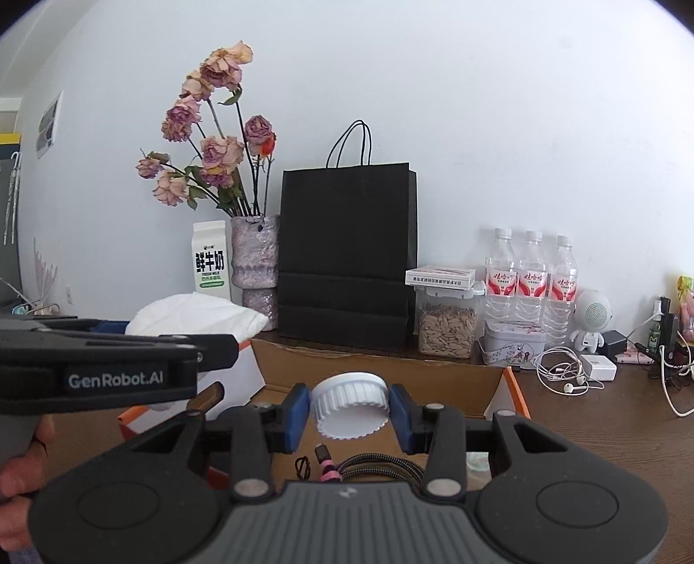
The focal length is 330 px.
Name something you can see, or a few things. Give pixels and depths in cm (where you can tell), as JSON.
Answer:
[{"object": "braided cable", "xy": [374, 457]}, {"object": "plastic bottle", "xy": [501, 282], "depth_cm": 54.9}]

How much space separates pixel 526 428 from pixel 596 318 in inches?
22.82

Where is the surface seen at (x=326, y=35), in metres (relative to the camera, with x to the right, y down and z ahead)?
(-0.049, -0.601, 0.626)

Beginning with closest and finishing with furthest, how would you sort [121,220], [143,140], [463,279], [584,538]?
[584,538]
[463,279]
[143,140]
[121,220]

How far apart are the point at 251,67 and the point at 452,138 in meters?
0.548

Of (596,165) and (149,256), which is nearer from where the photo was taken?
(596,165)

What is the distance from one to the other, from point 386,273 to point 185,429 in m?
0.498

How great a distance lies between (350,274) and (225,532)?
0.547m

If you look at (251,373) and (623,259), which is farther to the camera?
(623,259)

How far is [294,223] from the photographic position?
1.999 ft

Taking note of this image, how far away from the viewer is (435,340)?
0.537 metres

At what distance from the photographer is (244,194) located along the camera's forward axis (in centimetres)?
62.3

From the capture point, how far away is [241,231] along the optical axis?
2.059ft

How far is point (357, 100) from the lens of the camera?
2.080 feet

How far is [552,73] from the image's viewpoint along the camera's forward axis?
48.1cm

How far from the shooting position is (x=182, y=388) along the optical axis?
98mm

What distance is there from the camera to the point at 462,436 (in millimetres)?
73

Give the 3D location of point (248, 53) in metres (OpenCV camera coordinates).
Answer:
(-0.157, -0.372, 0.417)
